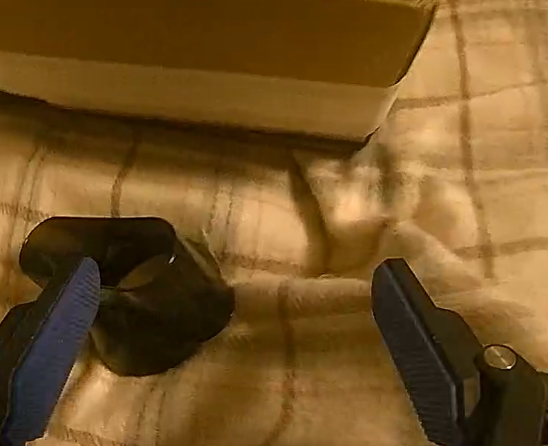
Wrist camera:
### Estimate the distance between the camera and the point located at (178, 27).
140 mm.

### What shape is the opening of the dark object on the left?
A rounded, elongated oval

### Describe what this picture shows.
Two dark gripper fingers reach over a wrinkled plaid cloth that has a dark hollow object on it and a box along the top edge.

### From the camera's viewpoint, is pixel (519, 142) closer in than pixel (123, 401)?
No.

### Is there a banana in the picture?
No, there is no banana in view.

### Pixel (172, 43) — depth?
148 mm.

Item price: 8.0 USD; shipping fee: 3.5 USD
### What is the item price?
8.0 USD

